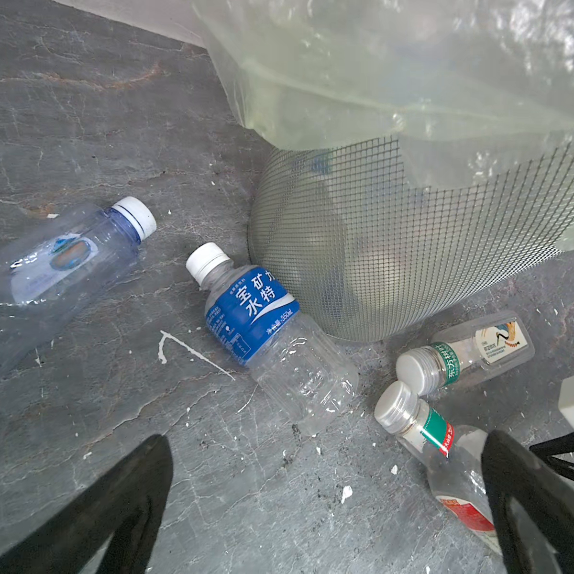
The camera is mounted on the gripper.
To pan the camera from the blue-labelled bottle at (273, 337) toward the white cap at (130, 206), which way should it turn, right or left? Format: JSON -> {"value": "left"}
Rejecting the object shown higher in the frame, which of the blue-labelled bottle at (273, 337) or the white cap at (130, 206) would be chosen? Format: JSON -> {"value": "the blue-labelled bottle"}
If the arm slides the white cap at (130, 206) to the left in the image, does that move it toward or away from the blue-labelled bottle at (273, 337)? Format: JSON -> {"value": "away from"}
